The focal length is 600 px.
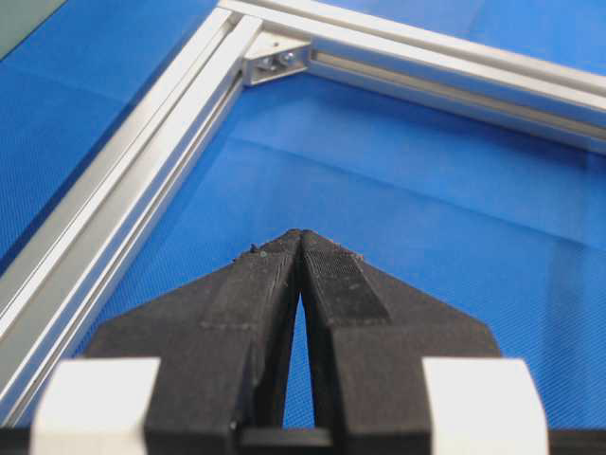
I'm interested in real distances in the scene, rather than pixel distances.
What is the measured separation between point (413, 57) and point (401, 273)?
125mm

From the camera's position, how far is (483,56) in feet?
1.065

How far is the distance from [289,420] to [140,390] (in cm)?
17.1

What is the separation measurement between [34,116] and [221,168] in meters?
0.108

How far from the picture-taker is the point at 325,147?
31.9 cm

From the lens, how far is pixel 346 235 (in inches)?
11.14

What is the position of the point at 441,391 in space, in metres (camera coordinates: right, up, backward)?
(0.016, -0.018, -0.065)

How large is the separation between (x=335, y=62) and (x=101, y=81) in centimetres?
13.5

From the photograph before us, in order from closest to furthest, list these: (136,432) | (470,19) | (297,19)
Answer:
1. (136,432)
2. (297,19)
3. (470,19)

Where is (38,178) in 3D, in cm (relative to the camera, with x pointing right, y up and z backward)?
(-12.5, 2.2, -29.6)

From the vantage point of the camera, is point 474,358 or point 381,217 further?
point 381,217

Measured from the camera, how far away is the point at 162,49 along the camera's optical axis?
366 millimetres

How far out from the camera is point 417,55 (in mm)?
327

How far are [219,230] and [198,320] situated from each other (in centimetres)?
20.1

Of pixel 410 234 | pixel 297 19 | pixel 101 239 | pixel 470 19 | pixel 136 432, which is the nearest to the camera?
pixel 136 432

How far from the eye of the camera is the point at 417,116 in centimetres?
33.9

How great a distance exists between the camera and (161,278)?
10.35 inches

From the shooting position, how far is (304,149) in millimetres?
317

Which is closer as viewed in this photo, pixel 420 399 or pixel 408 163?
pixel 420 399

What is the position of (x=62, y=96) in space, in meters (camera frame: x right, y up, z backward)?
(-0.128, 0.071, -0.334)

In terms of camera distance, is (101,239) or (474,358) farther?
(101,239)

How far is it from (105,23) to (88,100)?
7.4cm

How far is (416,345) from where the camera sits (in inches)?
2.82
